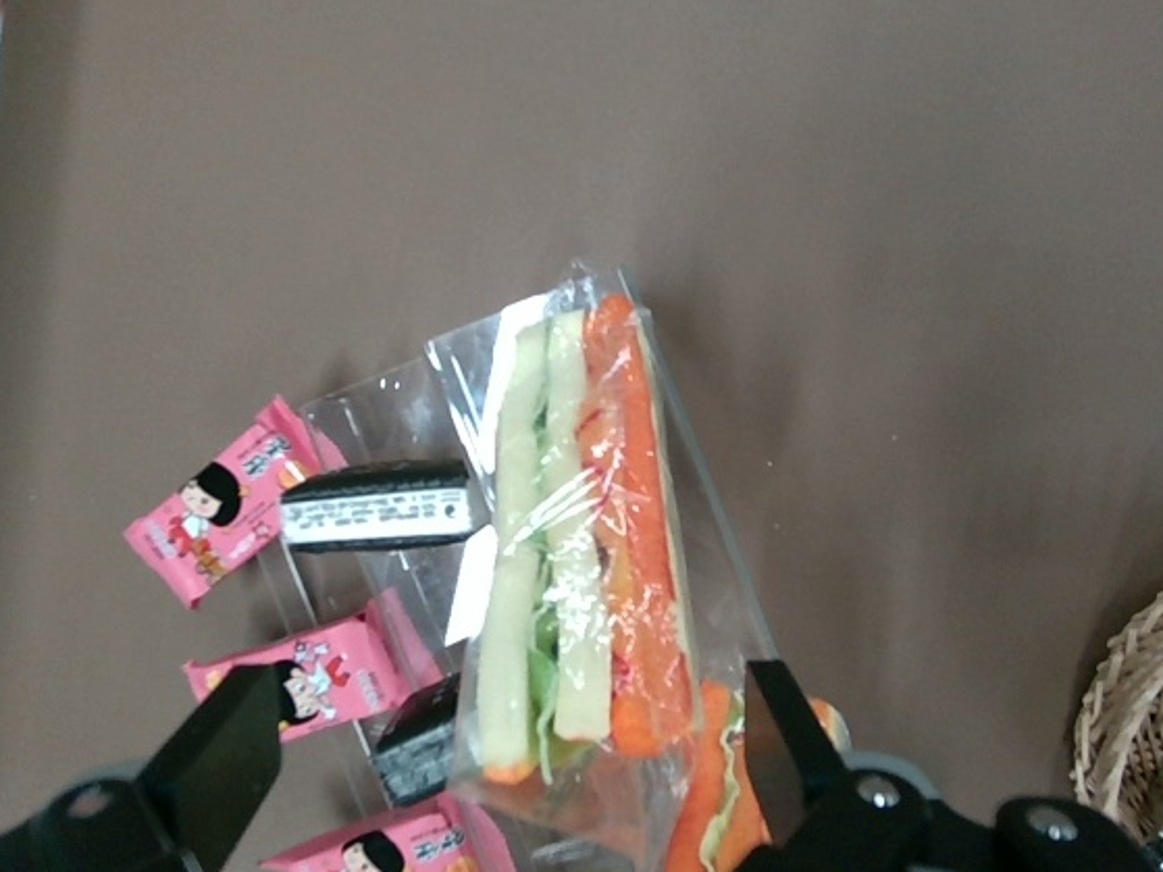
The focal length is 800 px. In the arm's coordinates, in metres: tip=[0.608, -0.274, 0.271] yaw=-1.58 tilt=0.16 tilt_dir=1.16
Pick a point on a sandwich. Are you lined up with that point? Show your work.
Sandwich: pixel (585, 542)
Going straight down, the gripper lands at: (558, 595)
Error right in the image: about 0.005 m
Error up in the image: about 0.010 m
Image right, in the arm's axes = (cos(yaw), sin(yaw)) = (cos(-1.58), sin(-1.58)) = (-0.009, -1.000)
Image up, in the arm's axes = (-sin(yaw), cos(yaw)) = (1.000, -0.009)
Move = error right * image right + error up * image up = 0.005 * (-0.009, -1.000) + 0.010 * (1.000, -0.009) = (0.010, -0.005) m
New position = tip + move = (0.608, -0.274) + (0.010, -0.005) = (0.618, -0.279) m
Length of the move = sqrt(0.010^2 + (-0.005)^2) = 0.011 m
Lined up (within 0.02 m)? 0.011 < 0.02, so yes
